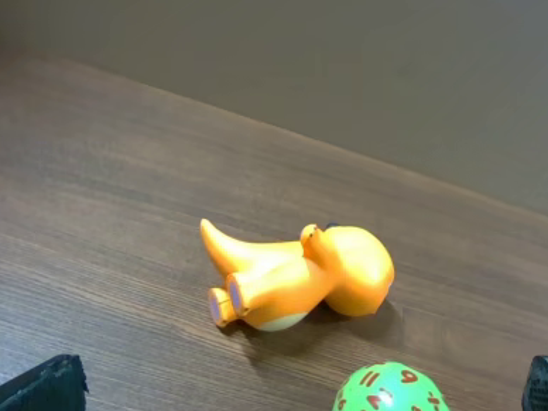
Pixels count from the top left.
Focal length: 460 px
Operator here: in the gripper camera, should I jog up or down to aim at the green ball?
down

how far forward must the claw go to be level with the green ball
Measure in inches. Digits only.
3.6

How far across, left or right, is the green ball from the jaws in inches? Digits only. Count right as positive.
1.6

